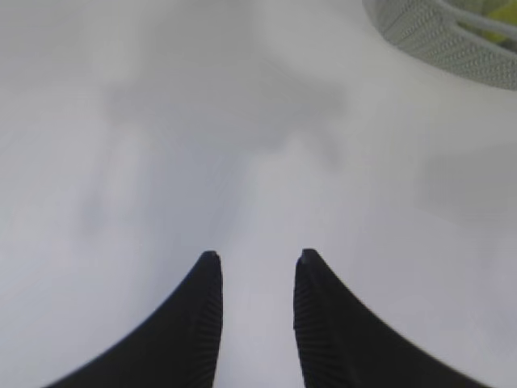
What would it take, sideways and vertically, for the arm to point at the sage-green perforated basket at (437,35)? Answer: 4.1 inches right; 2.1 inches up.
Determine if the end effector, advanced 9 inches along its pointing direction, would still be short of the sage-green perforated basket at (437,35). Answer: No.
